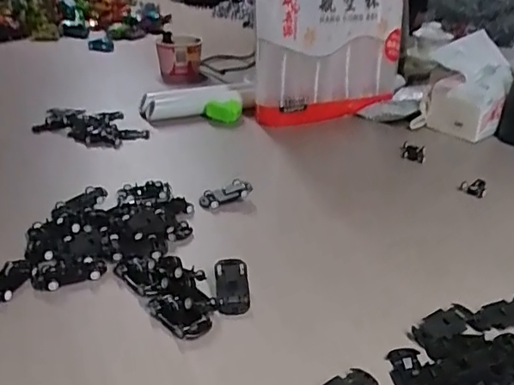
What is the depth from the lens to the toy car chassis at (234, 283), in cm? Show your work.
Opposite edges: (230, 258), (233, 315)
Physical size parallel to the image plane ≈ 5.2 cm
Apparent size = √((233 - 230)² + (315 - 258)²) = 57 px
Focal length ≈ 550 px
Depth = focal length · physical size / apparent size = 550 · 5.2 / 57 = 50.2 cm
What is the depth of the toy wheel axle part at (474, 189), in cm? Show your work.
Opposite edges: (457, 188), (486, 188)
Physical size parallel to the image plane ≈ 3.7 cm
Apparent size = 486 - 457 = 29 px
Depth = focal length · physical size / apparent size = 550 · 3.7 / 29 = 70.2 cm
